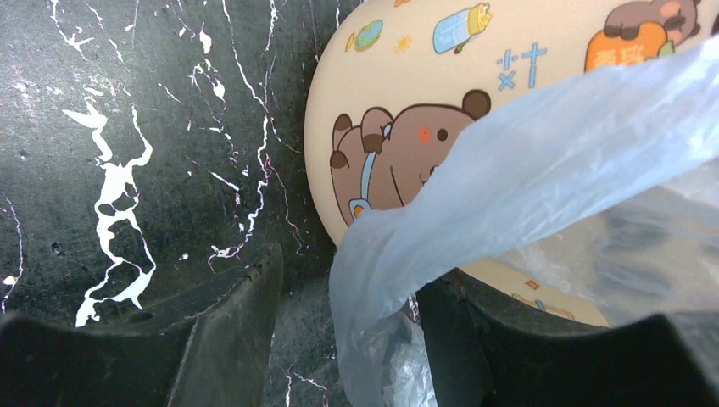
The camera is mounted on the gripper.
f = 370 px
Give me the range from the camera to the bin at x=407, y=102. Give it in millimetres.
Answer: 147 millimetres
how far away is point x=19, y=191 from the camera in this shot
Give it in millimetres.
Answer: 128 millimetres
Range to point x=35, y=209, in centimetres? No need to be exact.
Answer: 13 centimetres
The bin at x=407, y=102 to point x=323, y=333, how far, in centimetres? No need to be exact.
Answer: 17 centimetres
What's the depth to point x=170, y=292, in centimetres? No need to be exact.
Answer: 17 centimetres
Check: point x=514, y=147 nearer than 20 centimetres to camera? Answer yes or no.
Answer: Yes
